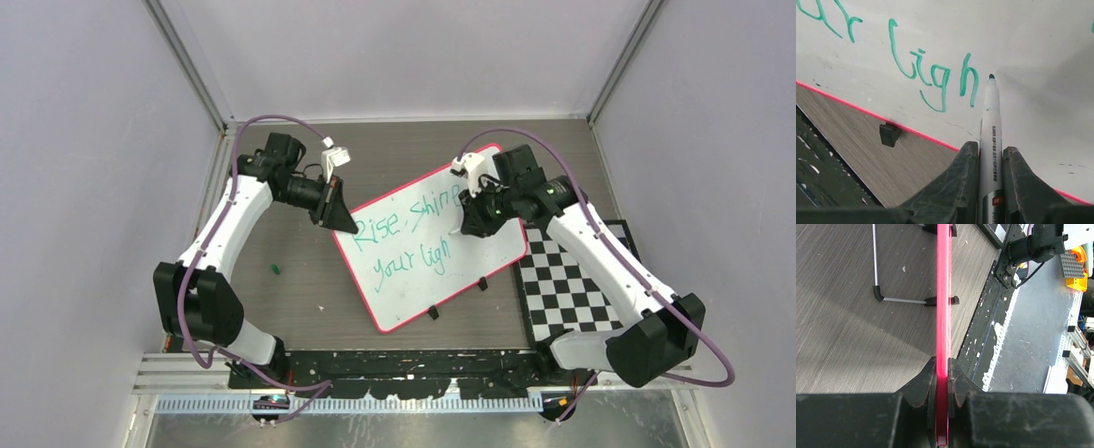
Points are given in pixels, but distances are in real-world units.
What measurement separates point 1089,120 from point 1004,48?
70 millimetres

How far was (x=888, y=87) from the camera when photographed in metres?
0.281

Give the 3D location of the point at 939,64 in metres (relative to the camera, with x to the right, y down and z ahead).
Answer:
(-0.003, -0.030, 0.218)

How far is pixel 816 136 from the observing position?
406 mm

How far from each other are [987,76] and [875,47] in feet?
0.275

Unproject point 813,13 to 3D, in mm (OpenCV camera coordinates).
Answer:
(-86, -66, 237)

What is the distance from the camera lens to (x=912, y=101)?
0.283m

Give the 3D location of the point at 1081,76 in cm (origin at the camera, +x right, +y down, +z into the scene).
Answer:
(7.1, -1.8, 16.4)

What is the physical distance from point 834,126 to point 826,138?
0.019m

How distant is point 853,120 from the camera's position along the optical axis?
1.270 feet

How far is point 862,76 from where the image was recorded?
0.940ft

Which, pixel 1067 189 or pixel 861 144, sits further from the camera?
pixel 861 144

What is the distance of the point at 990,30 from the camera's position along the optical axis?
0.169 meters

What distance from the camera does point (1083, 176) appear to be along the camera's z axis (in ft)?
0.836

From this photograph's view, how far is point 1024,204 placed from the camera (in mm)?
80

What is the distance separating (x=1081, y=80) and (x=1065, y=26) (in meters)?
0.037

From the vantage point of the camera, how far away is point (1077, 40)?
0.146 m

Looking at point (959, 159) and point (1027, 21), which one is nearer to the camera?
point (959, 159)

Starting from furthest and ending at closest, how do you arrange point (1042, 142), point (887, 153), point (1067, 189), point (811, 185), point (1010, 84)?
point (811, 185) > point (887, 153) > point (1067, 189) > point (1042, 142) > point (1010, 84)

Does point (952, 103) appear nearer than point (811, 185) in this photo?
Yes

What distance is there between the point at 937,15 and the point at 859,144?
9.68 inches

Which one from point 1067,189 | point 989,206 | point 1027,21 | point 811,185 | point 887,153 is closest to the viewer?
point 989,206

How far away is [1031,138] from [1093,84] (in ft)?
0.283
